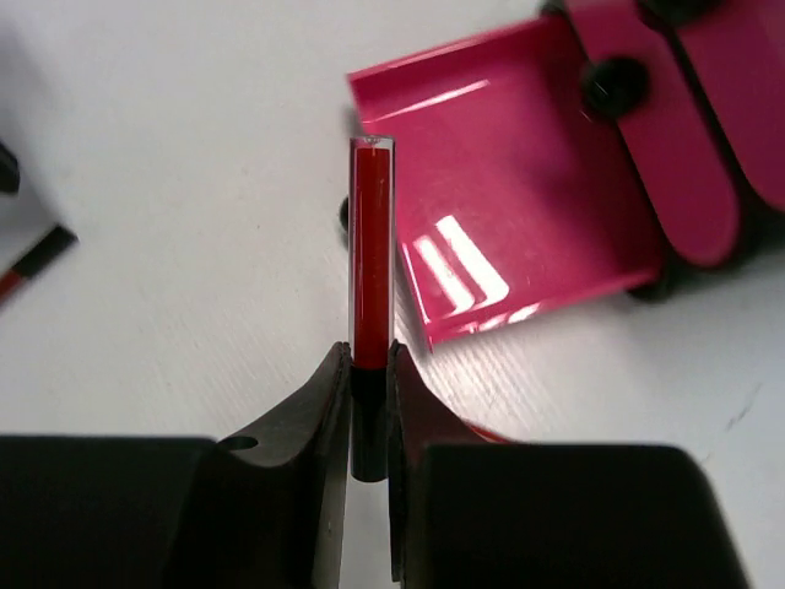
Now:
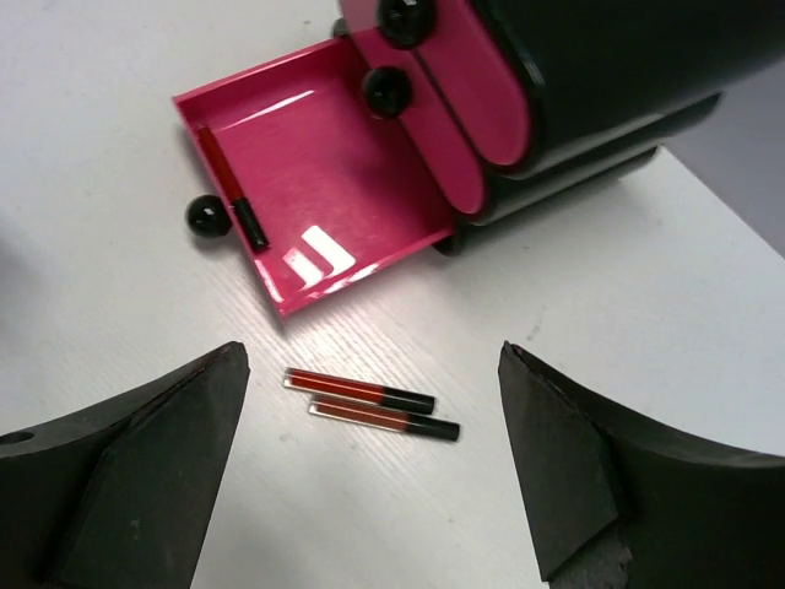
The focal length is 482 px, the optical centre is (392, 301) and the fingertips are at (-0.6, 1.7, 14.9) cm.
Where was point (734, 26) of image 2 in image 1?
out of view
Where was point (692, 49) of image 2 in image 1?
out of view
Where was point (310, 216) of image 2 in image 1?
[476, 228]
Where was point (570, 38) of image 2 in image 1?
out of view
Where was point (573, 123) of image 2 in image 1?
out of view
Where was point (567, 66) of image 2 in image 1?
out of view
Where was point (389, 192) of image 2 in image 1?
[576, 211]
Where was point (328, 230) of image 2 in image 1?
[490, 248]
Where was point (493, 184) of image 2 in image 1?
[758, 228]
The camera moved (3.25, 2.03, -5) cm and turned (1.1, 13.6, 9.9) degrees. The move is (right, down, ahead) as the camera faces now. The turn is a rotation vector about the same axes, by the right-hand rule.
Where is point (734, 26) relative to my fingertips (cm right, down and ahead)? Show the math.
Match in image 1: out of view, so can't triangulate
Depth ≈ 23.3 cm
Right of the camera ≈ 16.7 cm
Down from the camera ≈ -13.5 cm
Offset = (right, down, depth) - fingertips = (16.7, -13.5, 23.3) - (-0.6, 1.7, 14.9) = (17.3, -15.2, 8.4) cm
Between the fingers? no
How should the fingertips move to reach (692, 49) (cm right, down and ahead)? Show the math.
Match in image 1: out of view, so can't triangulate
Depth ≈ 23.1 cm
Right of the camera ≈ 14.6 cm
Down from the camera ≈ -12.3 cm
Offset = (right, down, depth) - fingertips = (14.6, -12.3, 23.1) - (-0.6, 1.7, 14.9) = (15.2, -14.0, 8.2) cm
Between the fingers? no
